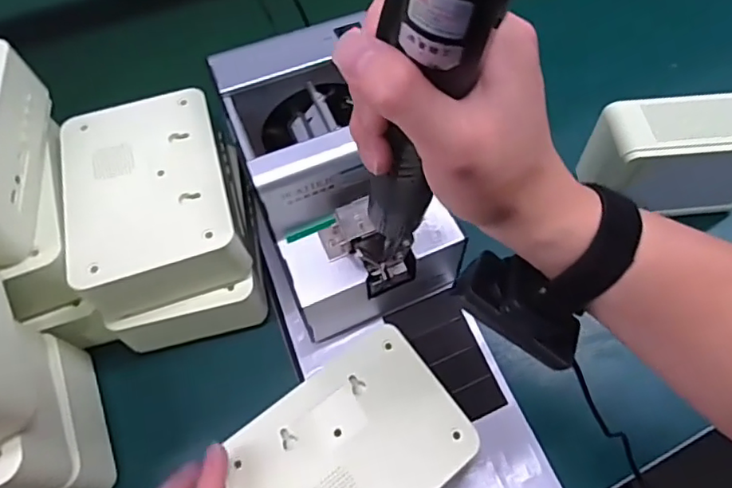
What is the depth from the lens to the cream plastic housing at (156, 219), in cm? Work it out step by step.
Edge pixels: (113, 106), (169, 304)
Actual size parallel to the image plane ≈ 14.6 cm
Size in pixels = sqrt((169 - 113)^2 + (304 - 106)^2) = 206 px
Focal length ≈ 570 px
Depth = focal length * actual size / size in pixels = 570 * 14.6 / 206 = 40.4 cm
